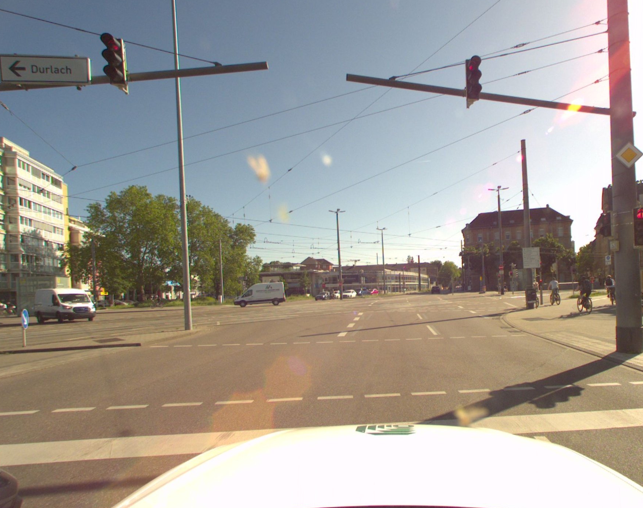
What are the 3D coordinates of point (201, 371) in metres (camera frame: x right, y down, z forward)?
(-2.30, 2.32, 7.36)

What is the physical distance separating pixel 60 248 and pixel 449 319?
61.9 meters

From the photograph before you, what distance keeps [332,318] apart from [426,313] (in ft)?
18.7

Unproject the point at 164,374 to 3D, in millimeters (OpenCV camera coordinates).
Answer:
(-2911, 2291, 7183)

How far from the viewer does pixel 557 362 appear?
632cm

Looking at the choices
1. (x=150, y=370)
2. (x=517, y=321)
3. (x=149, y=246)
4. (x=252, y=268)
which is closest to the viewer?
(x=150, y=370)

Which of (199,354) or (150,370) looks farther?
(199,354)

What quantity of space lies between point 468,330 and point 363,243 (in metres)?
18.6

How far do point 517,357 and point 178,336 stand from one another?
1094 centimetres

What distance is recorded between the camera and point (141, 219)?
59.1 meters

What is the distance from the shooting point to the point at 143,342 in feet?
37.6

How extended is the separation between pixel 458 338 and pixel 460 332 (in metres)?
1.72

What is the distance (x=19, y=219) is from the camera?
197ft

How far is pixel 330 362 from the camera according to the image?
7.55 meters

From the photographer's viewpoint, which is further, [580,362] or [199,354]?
[199,354]

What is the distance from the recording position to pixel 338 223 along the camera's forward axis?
5641 cm

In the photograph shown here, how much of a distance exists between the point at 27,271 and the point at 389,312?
199 feet

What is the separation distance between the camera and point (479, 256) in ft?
238

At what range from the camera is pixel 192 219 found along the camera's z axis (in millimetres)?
70555

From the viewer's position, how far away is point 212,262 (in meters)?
66.9

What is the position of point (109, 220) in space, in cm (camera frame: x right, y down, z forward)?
(-3430, -507, 6699)

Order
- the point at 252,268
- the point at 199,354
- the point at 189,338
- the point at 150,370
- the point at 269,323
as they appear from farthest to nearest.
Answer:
1. the point at 252,268
2. the point at 269,323
3. the point at 189,338
4. the point at 199,354
5. the point at 150,370

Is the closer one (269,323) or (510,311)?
(269,323)
